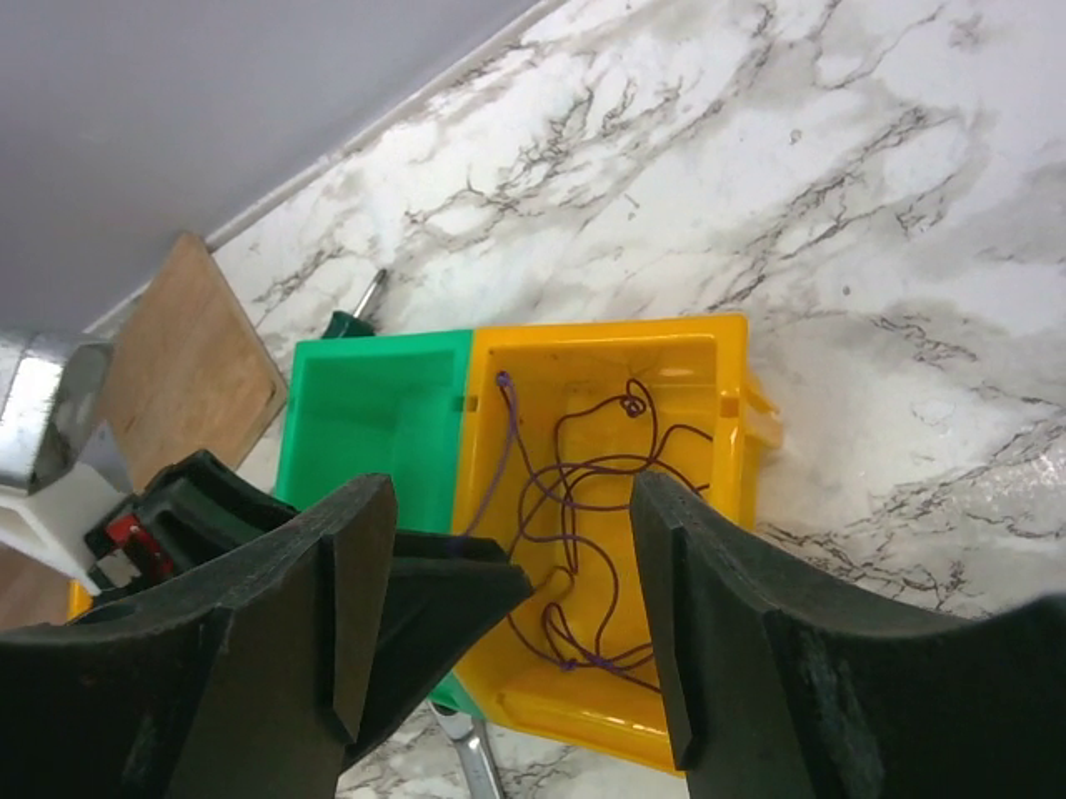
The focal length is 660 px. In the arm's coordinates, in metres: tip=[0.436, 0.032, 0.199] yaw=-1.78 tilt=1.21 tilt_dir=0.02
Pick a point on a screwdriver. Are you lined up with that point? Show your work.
Screwdriver: at (345, 325)
Going straight down, the gripper lands at: (730, 536)
Gap right in the image ≈ -0.230 m
Gap up in the image ≈ 0.144 m
Image right, in the arm's axes = (cos(yaw), sin(yaw)) = (cos(-1.78), sin(-1.78)) = (-0.208, -0.978)
Image up, in the arm's axes = (-sin(yaw), cos(yaw)) = (0.978, -0.208)
Move = gap right × image right + gap up × image up = -0.230 × (-0.208, -0.978) + 0.144 × (0.978, -0.208) = (0.189, 0.195) m
New position = tip + move = (0.436, 0.032) + (0.189, 0.195) = (0.625, 0.227) m
Length of the move = √(0.189² + 0.195²) = 0.272 m
Lined up (within 0.02 m)? 0.272 ≥ 0.02, so no
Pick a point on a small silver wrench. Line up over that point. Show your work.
Small silver wrench: at (468, 733)
Going straight down, the gripper lands at: (730, 536)
Gap right in the image ≈ -0.142 m
Gap up in the image ≈ -0.095 m
Image right, in the arm's axes = (cos(yaw), sin(yaw)) = (cos(-1.78), sin(-1.78)) = (-0.208, -0.978)
Image up, in the arm's axes = (-sin(yaw), cos(yaw)) = (0.978, -0.208)
Move = gap right × image right + gap up × image up = -0.142 × (-0.208, -0.978) + (-0.095) × (0.978, -0.208) = (-0.063, 0.159) m
New position = tip + move = (0.436, 0.032) + (-0.063, 0.159) = (0.373, 0.191) m
Length of the move = √((-0.063)² + 0.159²) = 0.171 m
Lined up before the move (within 0.02 m)? 0.171 ≥ 0.02, so no
